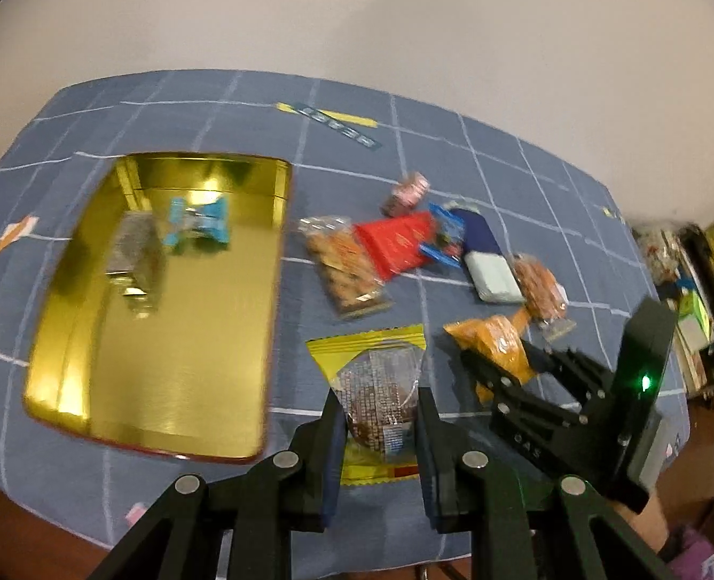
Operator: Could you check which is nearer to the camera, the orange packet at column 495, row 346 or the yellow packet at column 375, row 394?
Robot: Closer: the yellow packet
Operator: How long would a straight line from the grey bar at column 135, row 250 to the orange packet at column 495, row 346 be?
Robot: Straight line: 281 millimeters.
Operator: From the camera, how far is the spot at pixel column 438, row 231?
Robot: The depth is 292 millimeters.
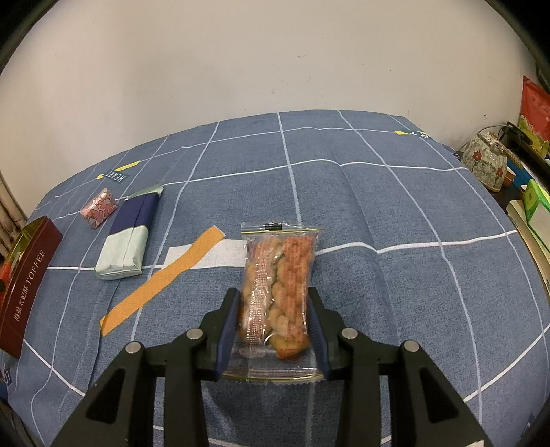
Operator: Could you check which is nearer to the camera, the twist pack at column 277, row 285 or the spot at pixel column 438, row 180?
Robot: Closer: the twist pack at column 277, row 285
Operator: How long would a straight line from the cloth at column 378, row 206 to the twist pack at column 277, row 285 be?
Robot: Straight line: 124 millimeters.
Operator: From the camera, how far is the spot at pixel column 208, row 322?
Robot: The depth is 83 millimeters.
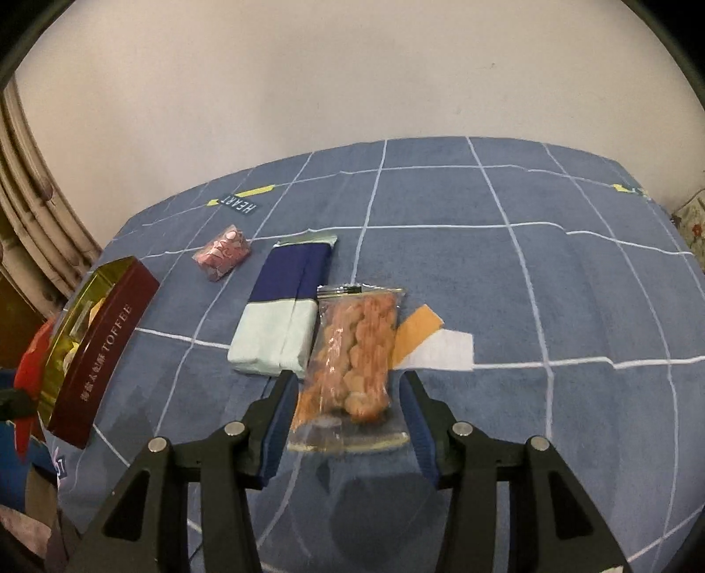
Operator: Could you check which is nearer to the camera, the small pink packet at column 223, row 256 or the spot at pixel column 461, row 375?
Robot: Closer: the spot at pixel column 461, row 375
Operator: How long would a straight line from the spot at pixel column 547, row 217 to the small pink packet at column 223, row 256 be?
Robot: Straight line: 299 millimeters.
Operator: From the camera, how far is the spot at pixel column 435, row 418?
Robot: The depth is 80 millimeters.
